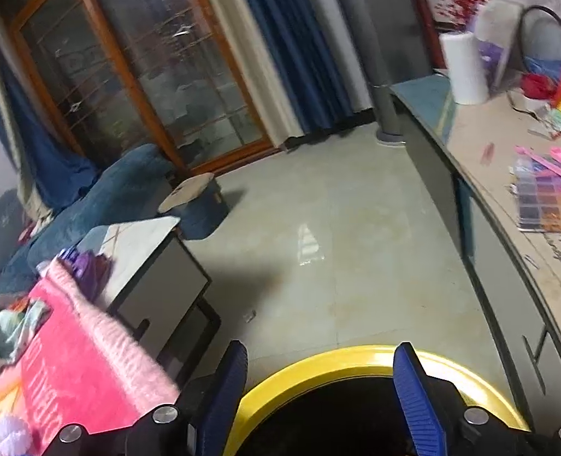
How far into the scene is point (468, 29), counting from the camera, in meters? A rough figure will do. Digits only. 0.7
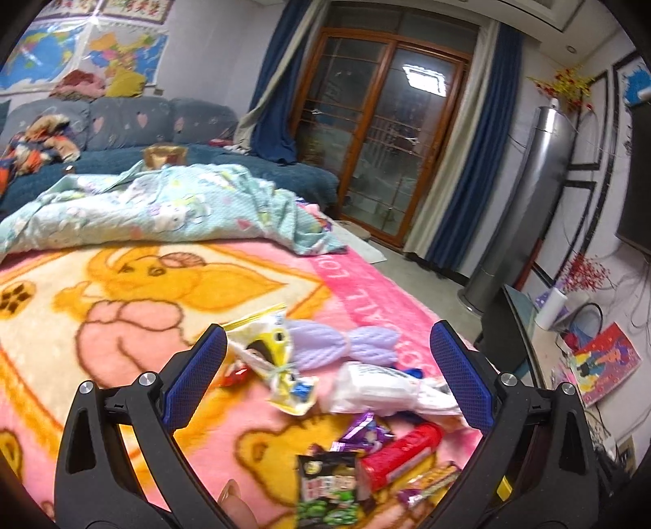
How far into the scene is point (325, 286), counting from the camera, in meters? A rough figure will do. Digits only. 0.4
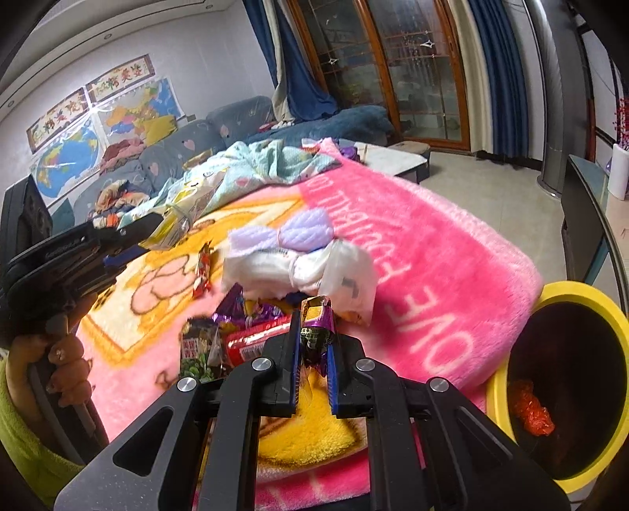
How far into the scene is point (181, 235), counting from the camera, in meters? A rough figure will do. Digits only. 0.2
